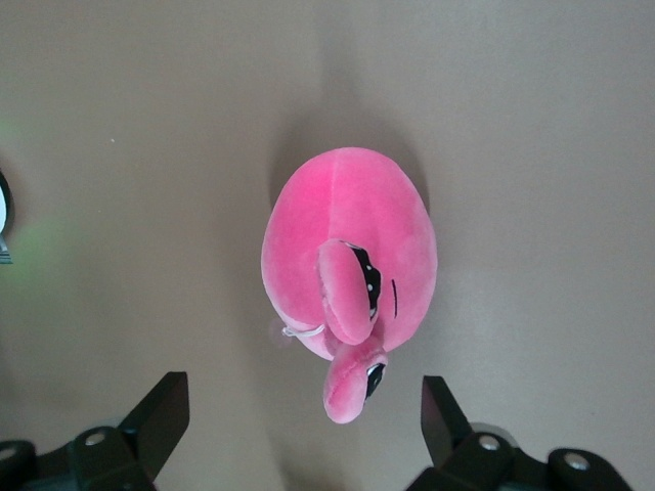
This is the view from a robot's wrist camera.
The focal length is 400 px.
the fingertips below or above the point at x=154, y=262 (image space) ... below
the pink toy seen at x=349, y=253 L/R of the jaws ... right
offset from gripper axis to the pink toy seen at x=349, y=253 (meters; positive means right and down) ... (0.022, -0.053)
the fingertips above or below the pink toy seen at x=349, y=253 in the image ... below
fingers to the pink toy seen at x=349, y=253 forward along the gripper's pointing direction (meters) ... 0.080
